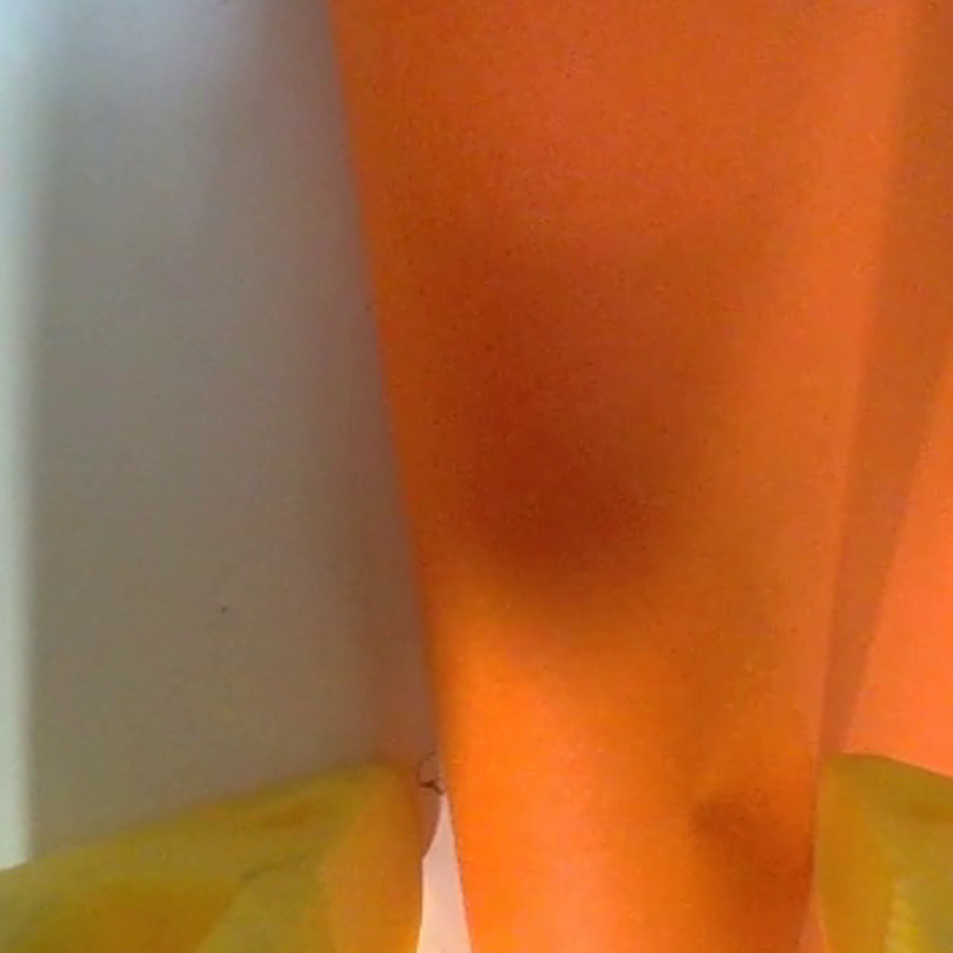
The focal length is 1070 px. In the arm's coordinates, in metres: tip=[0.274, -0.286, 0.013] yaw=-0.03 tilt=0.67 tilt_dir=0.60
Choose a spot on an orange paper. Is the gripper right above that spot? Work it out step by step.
Orange paper: pixel (697, 36)
Going straight down, the gripper lands at: (604, 805)
Offset right in the image: about 0.009 m
Offset up in the image: about 0.066 m
Image right, in the arm's axes = (cos(yaw), sin(yaw)) = (cos(-0.03), sin(-0.03)) = (1.000, -0.030)
Image up, in the arm's axes = (-sin(yaw), cos(yaw)) = (0.030, 1.000)
Move = offset right * image right + offset up * image up = 0.009 * (1.000, -0.030) + 0.066 * (0.030, 1.000) = (0.011, 0.066) m
Goal = tip + move = (0.274, -0.286) + (0.011, 0.066) = (0.285, -0.220) m
Length of the move = sqrt(0.011^2 + 0.066^2) = 0.067 m
Lined up (within 0.02 m)? 0.067 >= 0.02, so no
